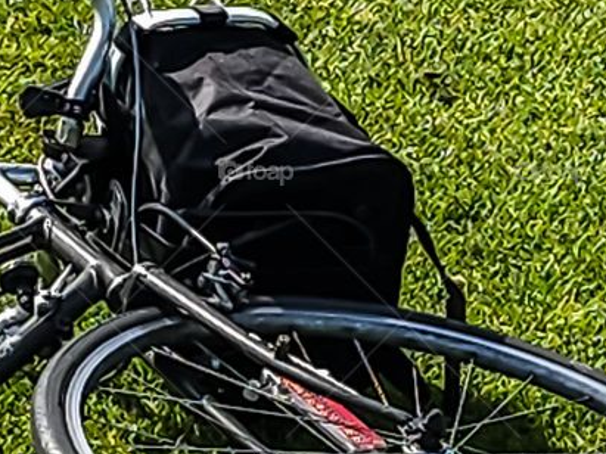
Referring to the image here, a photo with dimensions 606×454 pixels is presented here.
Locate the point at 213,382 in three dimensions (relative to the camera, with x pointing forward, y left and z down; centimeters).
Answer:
(427, 19, 32)

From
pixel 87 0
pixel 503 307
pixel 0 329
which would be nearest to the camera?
pixel 0 329

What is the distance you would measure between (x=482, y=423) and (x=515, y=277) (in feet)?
2.65

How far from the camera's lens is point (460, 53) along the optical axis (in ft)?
19.9

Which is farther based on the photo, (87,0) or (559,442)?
(87,0)

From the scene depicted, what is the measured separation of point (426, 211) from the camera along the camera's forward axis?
5.35 metres

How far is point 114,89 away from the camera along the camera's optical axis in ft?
14.4

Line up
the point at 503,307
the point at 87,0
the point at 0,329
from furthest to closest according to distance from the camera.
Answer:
1. the point at 87,0
2. the point at 503,307
3. the point at 0,329

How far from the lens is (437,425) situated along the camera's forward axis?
375 centimetres

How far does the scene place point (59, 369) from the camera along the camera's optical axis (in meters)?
3.78

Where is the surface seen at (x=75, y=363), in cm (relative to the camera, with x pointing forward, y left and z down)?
(382, 42, 25)

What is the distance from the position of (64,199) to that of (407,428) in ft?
3.12

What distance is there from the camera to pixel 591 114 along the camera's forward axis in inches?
230

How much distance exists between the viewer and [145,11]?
4.50 m

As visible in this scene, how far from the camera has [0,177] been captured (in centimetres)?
447

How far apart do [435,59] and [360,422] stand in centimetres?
206

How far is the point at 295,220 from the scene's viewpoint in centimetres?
423

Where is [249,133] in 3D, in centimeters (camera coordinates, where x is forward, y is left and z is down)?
(426, 11, -19)

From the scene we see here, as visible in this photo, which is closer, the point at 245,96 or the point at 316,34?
the point at 245,96

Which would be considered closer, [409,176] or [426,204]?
[409,176]

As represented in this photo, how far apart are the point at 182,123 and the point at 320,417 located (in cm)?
67

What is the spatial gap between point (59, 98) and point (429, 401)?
102 cm

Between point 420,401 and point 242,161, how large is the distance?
0.66 m
